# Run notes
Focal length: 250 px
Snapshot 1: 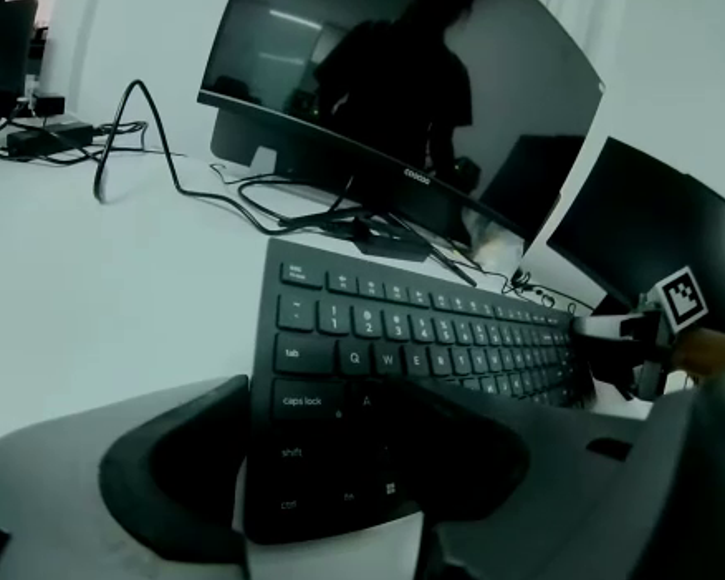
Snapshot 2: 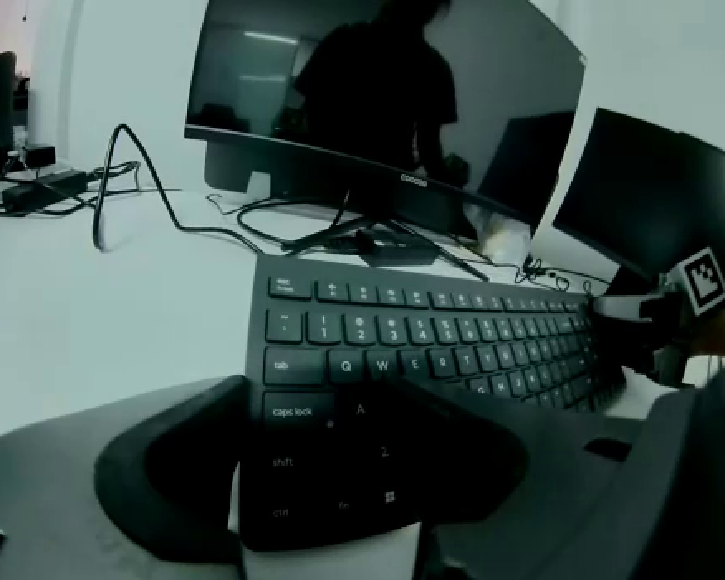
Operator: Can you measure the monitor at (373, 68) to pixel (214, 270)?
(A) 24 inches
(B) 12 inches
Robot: (B)
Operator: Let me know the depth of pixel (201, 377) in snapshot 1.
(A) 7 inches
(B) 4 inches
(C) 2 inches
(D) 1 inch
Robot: (B)
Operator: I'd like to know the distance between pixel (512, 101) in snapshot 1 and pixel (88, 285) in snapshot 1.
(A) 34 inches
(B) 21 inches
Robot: (B)
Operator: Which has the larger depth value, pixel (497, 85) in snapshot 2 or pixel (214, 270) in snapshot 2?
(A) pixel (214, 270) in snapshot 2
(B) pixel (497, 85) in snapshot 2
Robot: (B)
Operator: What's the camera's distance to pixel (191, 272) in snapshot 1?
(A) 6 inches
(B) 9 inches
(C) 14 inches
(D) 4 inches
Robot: (A)
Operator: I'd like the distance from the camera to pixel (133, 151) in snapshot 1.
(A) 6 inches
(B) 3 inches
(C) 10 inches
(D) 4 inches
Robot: (C)
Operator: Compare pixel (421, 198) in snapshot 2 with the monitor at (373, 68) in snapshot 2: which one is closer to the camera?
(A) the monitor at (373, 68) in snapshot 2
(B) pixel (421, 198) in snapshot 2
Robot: (A)
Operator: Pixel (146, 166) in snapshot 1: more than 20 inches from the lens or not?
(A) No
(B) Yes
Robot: (A)
